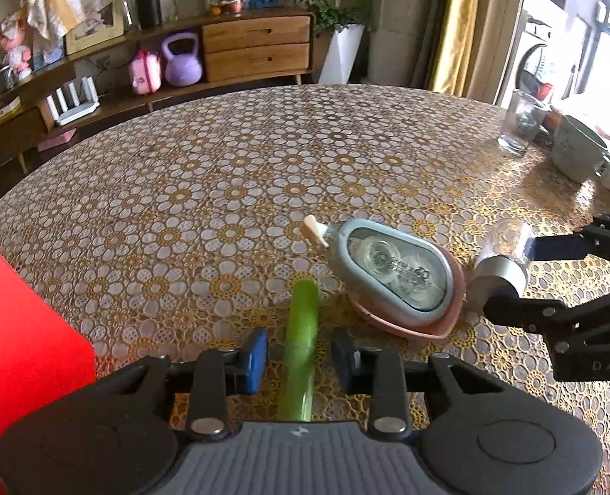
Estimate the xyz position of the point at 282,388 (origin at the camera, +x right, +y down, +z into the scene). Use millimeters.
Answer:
(-10, 67, 138)

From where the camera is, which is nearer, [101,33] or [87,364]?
[87,364]

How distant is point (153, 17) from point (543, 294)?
1.74 meters

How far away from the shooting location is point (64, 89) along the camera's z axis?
106.0 cm

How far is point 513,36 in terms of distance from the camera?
103.1cm

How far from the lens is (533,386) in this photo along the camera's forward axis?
146 millimetres

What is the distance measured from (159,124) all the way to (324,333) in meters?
0.32

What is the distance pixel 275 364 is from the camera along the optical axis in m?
0.16

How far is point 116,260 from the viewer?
0.20 metres

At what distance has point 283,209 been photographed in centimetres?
23.8

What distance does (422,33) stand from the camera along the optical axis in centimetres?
123.5

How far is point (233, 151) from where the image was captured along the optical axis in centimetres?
29.1

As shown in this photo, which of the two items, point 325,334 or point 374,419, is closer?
point 374,419

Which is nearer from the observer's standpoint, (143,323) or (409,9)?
(143,323)

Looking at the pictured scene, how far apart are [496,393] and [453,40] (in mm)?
1649

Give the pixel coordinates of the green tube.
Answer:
(301,340)

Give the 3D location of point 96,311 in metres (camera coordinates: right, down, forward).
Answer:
(-0.140, 0.042, 0.173)

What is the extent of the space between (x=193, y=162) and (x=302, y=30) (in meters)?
1.33
